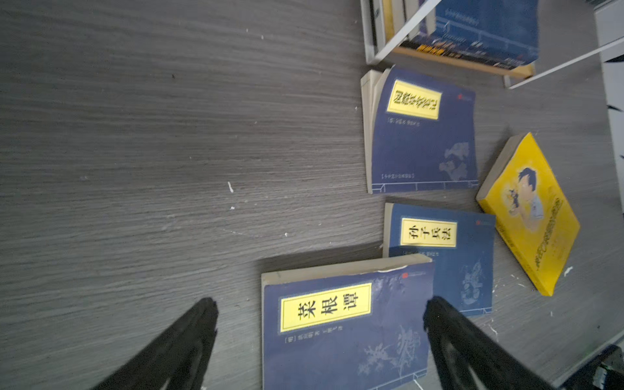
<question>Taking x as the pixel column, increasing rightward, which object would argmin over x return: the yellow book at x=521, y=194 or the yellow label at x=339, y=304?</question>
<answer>the yellow label</answer>
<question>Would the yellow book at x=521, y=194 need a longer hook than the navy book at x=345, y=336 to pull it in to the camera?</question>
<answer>yes</answer>
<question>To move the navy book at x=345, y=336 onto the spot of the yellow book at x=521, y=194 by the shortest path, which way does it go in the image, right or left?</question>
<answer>right</answer>
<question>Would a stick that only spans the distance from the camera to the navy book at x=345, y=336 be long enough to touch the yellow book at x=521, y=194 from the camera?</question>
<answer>no</answer>
